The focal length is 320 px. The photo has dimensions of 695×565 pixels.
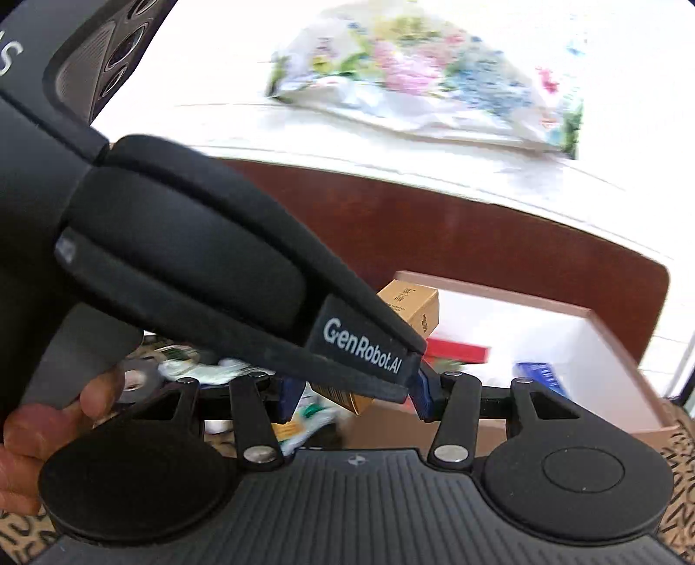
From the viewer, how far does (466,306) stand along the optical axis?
43.2 cm

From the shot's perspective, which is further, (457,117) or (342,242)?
(342,242)

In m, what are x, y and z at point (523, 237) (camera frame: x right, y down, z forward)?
(0.227, -0.064, 0.399)

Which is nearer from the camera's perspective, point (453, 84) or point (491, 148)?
point (453, 84)

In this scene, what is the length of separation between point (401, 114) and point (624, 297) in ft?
1.43

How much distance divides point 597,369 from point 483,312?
0.611 ft

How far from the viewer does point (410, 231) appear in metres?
0.43

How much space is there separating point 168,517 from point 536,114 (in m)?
0.46

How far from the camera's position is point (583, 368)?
368 mm

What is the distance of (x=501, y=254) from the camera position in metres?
0.41

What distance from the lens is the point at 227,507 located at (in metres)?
0.04

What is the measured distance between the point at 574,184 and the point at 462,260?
21.8 cm

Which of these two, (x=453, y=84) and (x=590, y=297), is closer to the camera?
(x=453, y=84)

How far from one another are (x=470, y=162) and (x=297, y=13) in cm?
37.0

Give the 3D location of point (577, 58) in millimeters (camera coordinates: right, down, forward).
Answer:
(312, -319, 295)

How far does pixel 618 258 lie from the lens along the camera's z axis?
0.37 m

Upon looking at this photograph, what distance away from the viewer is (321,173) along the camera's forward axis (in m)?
0.44

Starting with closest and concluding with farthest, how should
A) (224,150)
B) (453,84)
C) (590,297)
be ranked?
(453,84), (590,297), (224,150)

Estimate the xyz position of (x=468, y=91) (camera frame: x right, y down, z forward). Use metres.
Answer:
(0.147, -0.254, 0.357)

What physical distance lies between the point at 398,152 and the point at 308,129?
0.14 m

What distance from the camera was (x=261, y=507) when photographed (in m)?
0.04

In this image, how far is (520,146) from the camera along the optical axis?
379mm

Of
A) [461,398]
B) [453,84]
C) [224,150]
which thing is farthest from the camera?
[224,150]
